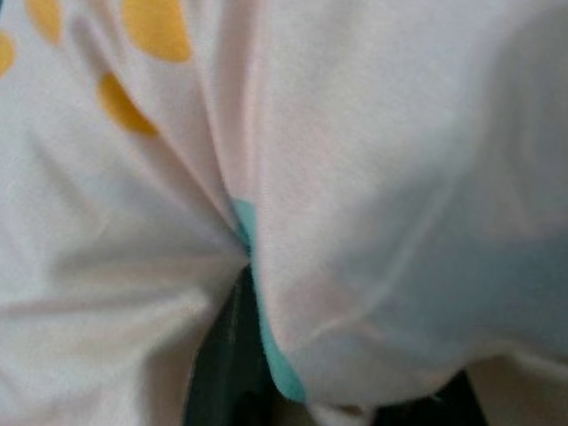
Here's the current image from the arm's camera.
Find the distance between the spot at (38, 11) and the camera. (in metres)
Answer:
~0.09 metres
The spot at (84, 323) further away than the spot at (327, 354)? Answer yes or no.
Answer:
Yes
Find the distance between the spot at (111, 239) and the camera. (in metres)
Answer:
~0.09 metres
